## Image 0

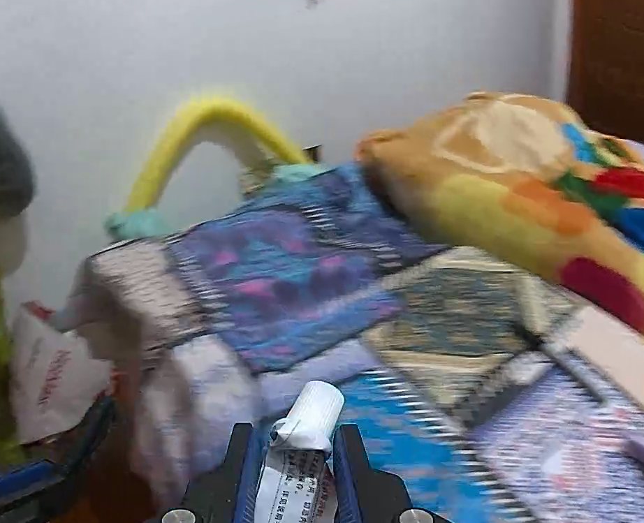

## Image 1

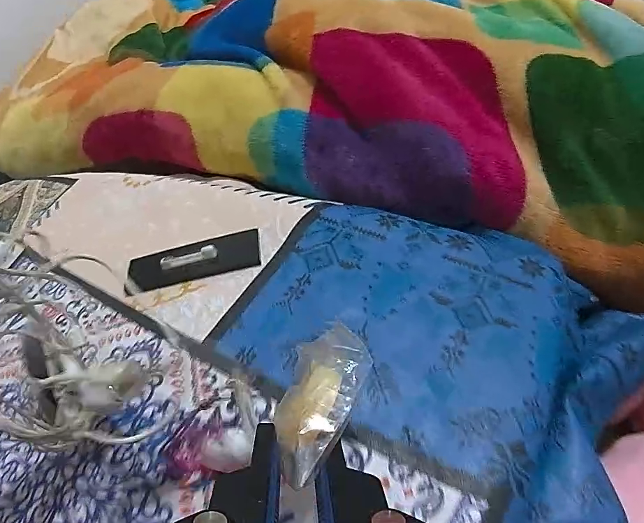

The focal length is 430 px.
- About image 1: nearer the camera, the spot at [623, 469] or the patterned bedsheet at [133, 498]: the patterned bedsheet at [133, 498]
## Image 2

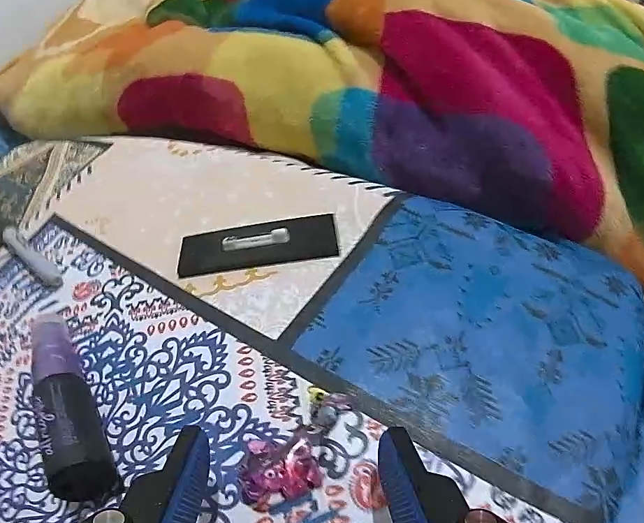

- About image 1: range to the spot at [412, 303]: 18.2 centimeters
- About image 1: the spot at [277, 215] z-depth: 23.4 centimeters
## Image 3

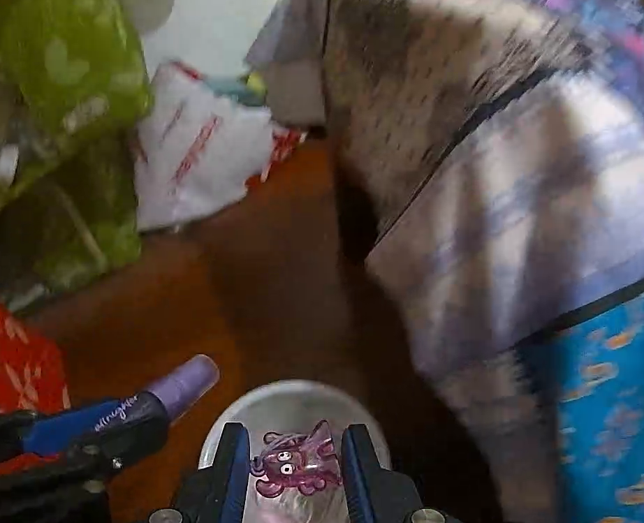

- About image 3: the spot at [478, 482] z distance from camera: 50.7 centimeters
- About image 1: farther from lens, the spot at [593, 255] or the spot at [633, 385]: the spot at [593, 255]
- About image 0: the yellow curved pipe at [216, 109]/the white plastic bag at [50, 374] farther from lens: the yellow curved pipe
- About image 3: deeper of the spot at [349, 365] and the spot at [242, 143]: the spot at [242, 143]
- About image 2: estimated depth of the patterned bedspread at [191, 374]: 15.7 centimeters
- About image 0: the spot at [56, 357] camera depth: 80.4 centimeters
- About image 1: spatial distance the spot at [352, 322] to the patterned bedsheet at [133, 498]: 11.5 centimeters
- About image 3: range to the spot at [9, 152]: 44.8 centimeters
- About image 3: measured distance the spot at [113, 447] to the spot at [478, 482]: 52.4 centimeters
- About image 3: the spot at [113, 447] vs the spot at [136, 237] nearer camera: the spot at [113, 447]
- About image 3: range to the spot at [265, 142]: 80.8 centimeters
